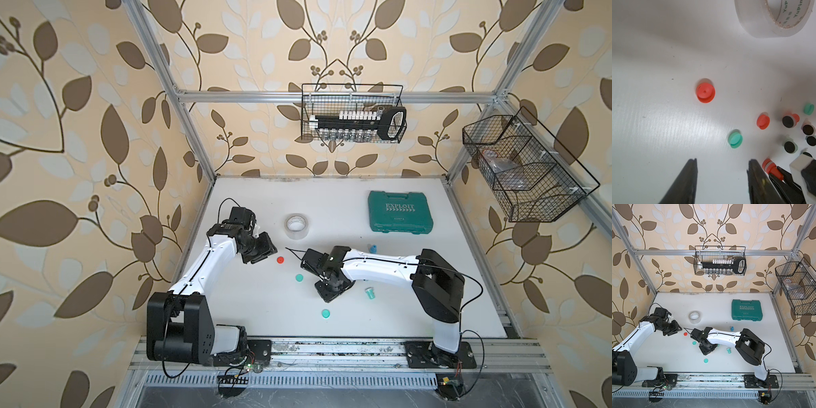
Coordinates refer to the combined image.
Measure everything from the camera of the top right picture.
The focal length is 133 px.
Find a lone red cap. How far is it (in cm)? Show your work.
Location: (706, 92)
Edge pixels: (702, 82), (708, 102)
Size in pixels = sqrt((708 - 702)^2 + (102 - 82)^2) = 21 px
Physical size: about 2.8 cm
Depth = focal length * physical size / size in pixels = 133 * 2.8 / 21 = 17.7 cm
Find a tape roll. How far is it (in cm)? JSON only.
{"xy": [774, 2], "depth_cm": 20.1}
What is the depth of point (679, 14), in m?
0.150
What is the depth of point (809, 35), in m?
0.254
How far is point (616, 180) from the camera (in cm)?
16.5
